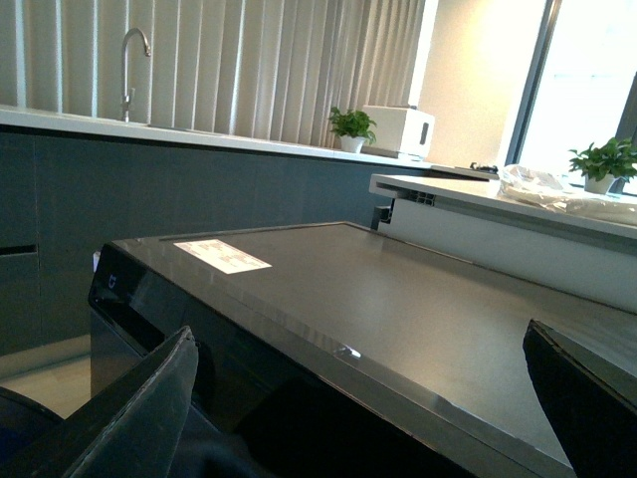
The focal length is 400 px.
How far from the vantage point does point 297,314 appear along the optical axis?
39.2 centimetres

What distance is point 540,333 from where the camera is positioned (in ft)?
0.307

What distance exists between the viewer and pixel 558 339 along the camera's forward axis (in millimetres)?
90

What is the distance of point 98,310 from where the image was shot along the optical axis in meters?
0.491

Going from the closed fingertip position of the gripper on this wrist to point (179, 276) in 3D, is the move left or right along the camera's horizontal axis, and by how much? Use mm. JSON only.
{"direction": "left", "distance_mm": 157}

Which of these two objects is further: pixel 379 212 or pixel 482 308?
pixel 379 212

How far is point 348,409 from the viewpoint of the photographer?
0.261 meters

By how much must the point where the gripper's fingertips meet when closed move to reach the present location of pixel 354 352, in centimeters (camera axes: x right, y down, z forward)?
(2.2, 6.8, 23.2)

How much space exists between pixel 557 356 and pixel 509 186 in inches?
29.68

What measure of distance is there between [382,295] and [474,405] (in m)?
0.217

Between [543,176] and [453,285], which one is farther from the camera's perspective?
[543,176]

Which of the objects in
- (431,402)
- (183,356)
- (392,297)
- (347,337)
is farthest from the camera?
(392,297)

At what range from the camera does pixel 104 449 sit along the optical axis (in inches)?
2.54

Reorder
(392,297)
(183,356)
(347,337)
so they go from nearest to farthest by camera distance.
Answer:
(183,356) < (347,337) < (392,297)

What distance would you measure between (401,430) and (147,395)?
0.202 meters

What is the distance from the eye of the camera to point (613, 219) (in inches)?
25.47

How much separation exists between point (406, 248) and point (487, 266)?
0.504 feet

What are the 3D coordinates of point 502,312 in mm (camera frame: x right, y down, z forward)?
(238, 89, 511)

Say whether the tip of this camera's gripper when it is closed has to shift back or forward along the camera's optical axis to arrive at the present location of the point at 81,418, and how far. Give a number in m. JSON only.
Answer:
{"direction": "back", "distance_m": 0.032}

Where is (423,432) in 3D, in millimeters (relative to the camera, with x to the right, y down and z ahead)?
(64, 116, 241)

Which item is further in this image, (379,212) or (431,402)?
(379,212)

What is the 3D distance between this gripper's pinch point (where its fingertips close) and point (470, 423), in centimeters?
20.7

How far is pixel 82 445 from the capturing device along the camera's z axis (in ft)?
0.206

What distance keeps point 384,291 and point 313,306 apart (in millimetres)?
127

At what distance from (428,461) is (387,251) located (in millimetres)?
530

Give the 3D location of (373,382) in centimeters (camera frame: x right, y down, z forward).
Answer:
(4.0, 10.1, 28.8)

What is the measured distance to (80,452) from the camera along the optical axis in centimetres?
6.2
